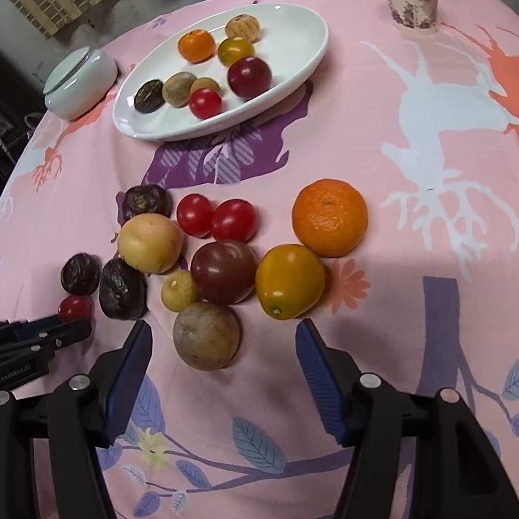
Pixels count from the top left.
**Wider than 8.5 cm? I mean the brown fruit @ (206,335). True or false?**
false

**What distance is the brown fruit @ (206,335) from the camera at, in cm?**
15.3 cm

